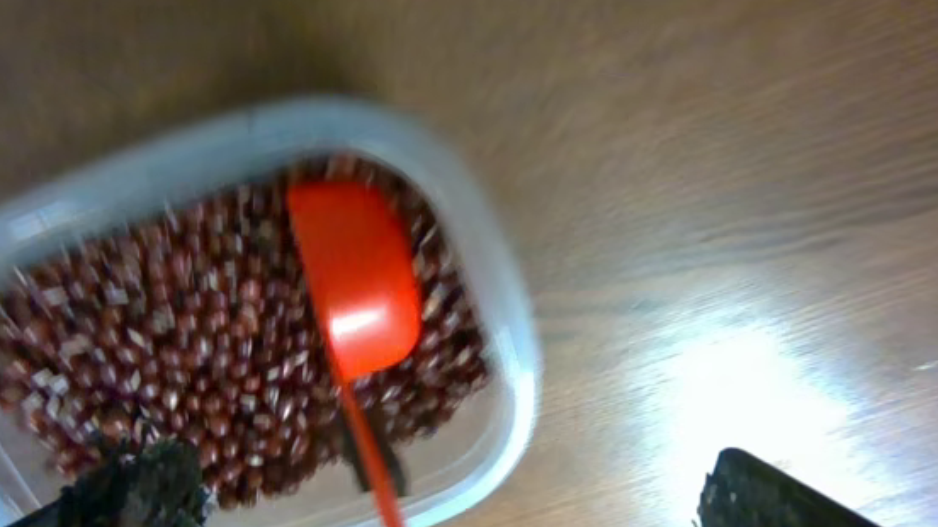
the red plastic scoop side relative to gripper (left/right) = Left.
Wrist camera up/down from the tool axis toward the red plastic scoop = Up.
